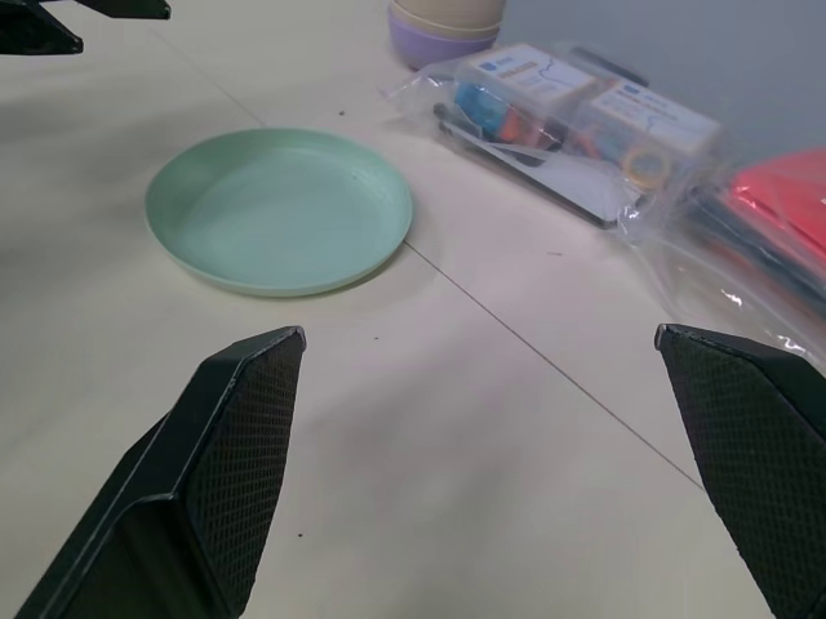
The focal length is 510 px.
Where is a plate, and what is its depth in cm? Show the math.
Pixel: (278, 206)
Edge pixels: (145, 212), (412, 212)
Apparent size = 412 - 145 = 267 px
Actual size ≈ 19.7 cm
Distance from the camera = focal length × actual size / apparent size = 510 × 19.7 / 267 = 37.6 cm
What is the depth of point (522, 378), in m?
0.326
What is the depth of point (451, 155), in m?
0.496
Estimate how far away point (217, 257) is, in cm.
34.7
